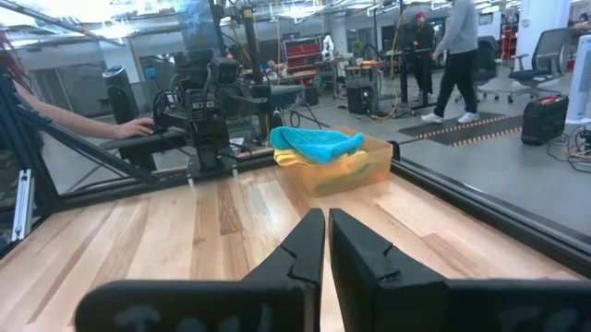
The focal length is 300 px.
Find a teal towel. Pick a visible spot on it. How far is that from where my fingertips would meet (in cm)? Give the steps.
Where the fingertips would meet: pixel (325, 219), depth ≈ 10.9 cm
Teal towel: pixel (320, 144), depth ≈ 58.5 cm
Forward = object depth - fingertip depth = 58.5 - 10.9 = 47.6 cm
Right of the fingertips ≈ 3.7 cm
Down from the fingertips ≈ -6.5 cm
Distance = √(forward² + right² + down²) = √(47.6² + 3.7² + (-6.5)²) = 48.2 cm
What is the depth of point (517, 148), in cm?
292.3
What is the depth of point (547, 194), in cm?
206.8
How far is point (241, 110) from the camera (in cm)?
56.8
